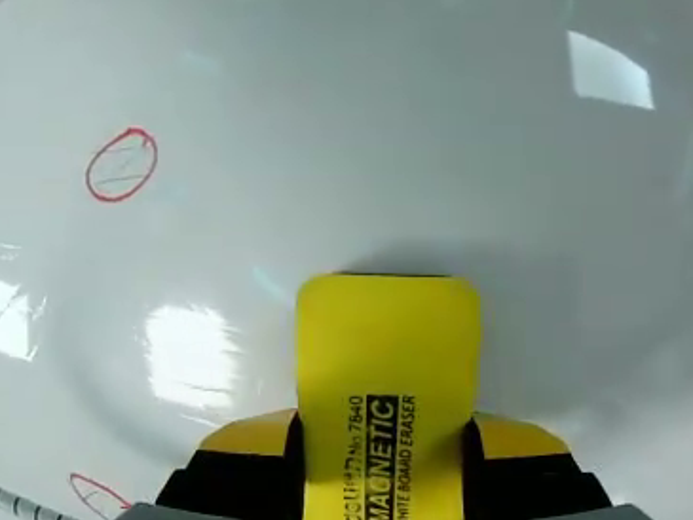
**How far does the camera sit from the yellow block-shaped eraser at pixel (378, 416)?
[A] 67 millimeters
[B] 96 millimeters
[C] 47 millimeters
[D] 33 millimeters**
[B] 96 millimeters

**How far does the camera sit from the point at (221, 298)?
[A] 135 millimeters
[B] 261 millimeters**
[A] 135 millimeters

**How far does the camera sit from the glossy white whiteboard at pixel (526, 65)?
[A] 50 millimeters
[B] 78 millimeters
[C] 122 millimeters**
[C] 122 millimeters

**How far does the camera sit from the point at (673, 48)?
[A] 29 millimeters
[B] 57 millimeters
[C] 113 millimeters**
[C] 113 millimeters

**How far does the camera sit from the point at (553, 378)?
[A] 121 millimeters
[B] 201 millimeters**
[A] 121 millimeters

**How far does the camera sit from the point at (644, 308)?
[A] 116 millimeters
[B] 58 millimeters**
[A] 116 millimeters

